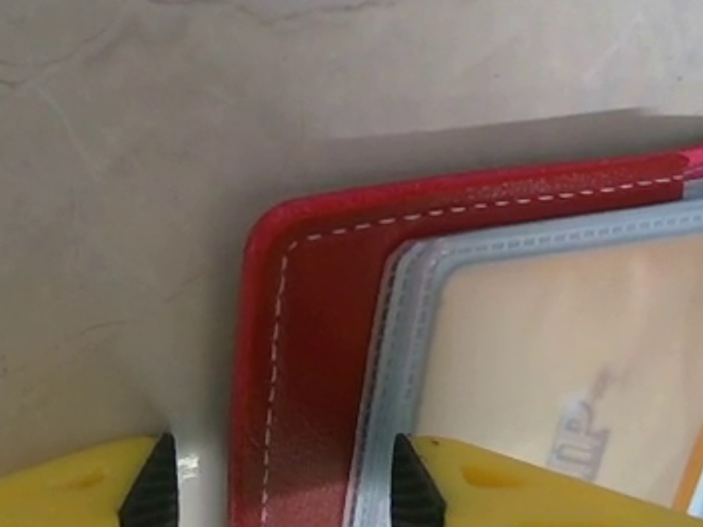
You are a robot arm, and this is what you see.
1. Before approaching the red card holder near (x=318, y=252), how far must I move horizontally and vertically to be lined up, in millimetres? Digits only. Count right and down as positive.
3, -30
